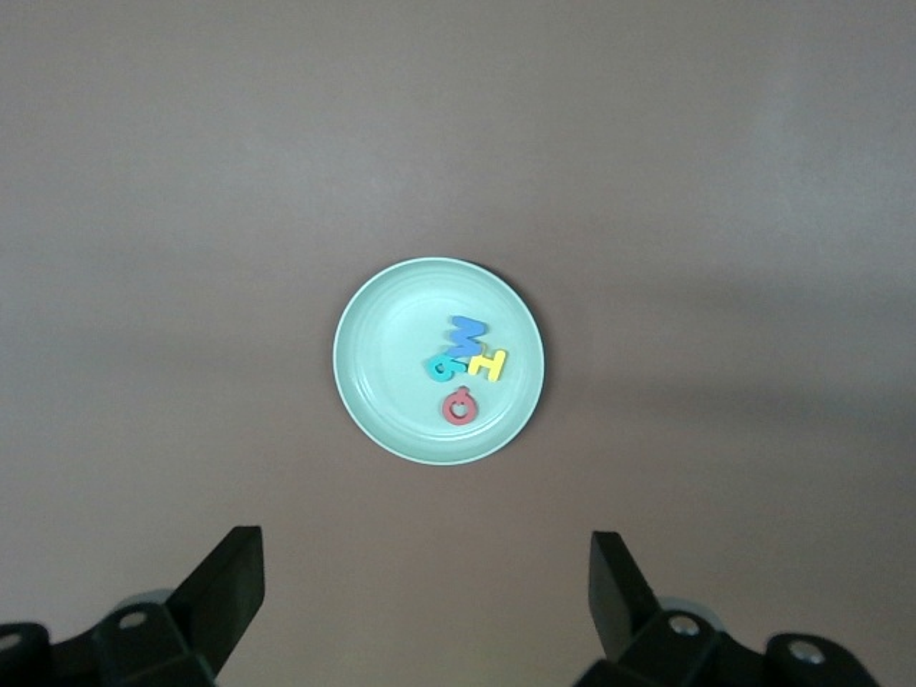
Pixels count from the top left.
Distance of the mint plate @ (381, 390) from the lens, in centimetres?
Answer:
The depth is 55.1 cm.
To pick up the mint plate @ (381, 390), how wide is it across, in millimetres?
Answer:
200 mm, roughly.
